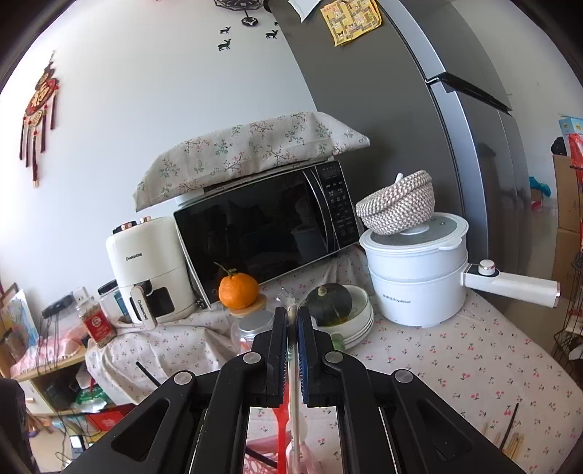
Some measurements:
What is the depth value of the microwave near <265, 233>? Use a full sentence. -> From where the picture was taken, the microwave near <265, 233> is about 53.9cm away.
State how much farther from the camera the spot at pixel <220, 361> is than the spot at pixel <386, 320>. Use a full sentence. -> Subtracting the depth of the spot at pixel <386, 320> from that of the spot at pixel <220, 361> gives 7.3cm.
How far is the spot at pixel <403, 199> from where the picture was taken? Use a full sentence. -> From the look of it, the spot at pixel <403, 199> is 35.3cm from the camera.
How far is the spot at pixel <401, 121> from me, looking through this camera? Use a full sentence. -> Along the camera's viewing axis, the spot at pixel <401, 121> is 49.1cm out.
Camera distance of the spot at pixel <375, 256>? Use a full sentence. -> The depth of the spot at pixel <375, 256> is 39.3cm.
